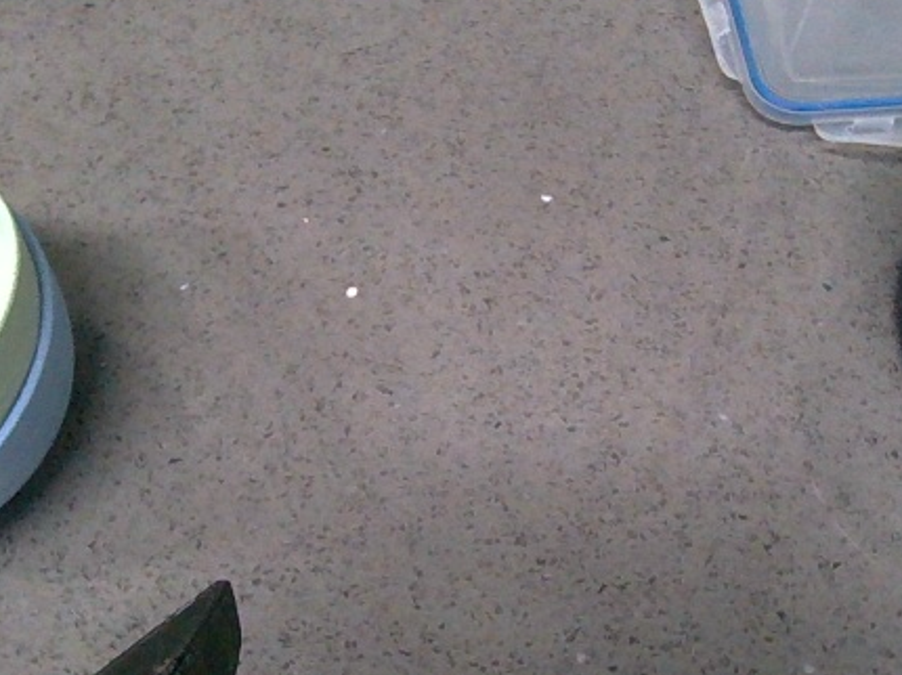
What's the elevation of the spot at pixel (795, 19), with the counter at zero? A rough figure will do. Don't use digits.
Five centimetres.

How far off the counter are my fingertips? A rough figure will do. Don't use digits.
Seventeen centimetres.

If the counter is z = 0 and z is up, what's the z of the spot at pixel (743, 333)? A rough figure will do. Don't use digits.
Zero centimetres.

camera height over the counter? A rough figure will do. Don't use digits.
Twenty-seven centimetres.

